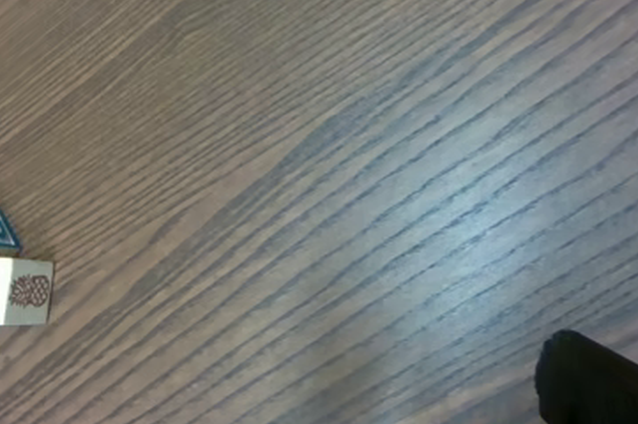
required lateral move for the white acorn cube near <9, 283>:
Left
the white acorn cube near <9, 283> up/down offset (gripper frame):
Down 95 mm
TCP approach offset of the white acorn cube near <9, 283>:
140 mm
